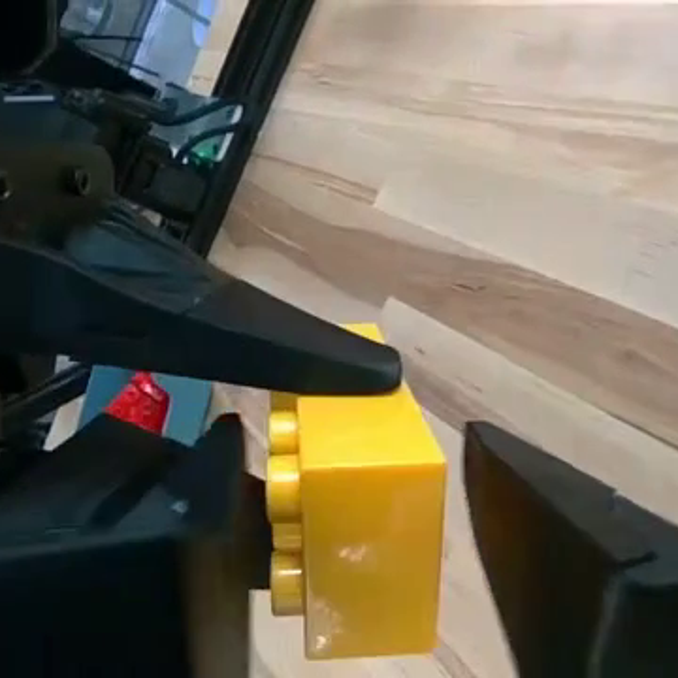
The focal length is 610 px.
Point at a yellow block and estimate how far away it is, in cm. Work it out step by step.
Location: (366, 492)
Opposite edges: (281, 525), (441, 518)
Size in pixels = √((441 − 281)² + (525 − 518)²) = 160 px
Actual size ≈ 2.3 cm
Distance from the camera = focal length × actual size ÷ size in pixels = 610 × 2.3 ÷ 160 = 8.8 cm
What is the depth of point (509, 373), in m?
0.296
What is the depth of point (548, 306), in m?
0.289
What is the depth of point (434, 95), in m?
0.376
